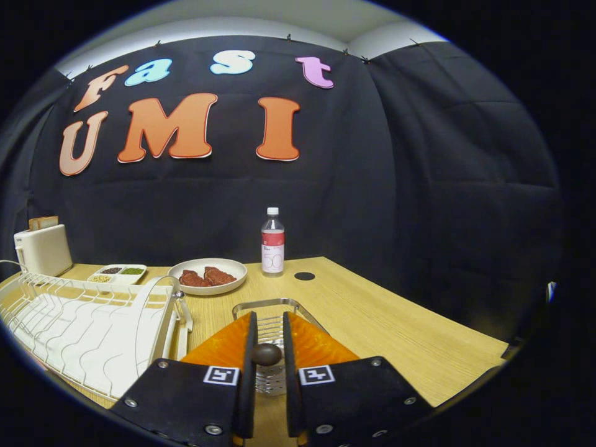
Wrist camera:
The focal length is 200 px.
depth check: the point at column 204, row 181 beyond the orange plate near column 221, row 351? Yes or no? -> Yes.
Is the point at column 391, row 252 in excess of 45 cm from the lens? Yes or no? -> Yes.
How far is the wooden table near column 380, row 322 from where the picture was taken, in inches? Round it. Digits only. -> 11
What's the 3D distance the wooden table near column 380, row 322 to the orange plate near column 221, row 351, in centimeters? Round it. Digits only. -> 28
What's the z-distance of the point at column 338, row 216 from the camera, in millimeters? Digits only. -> 766
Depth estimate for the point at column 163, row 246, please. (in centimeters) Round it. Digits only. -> 56
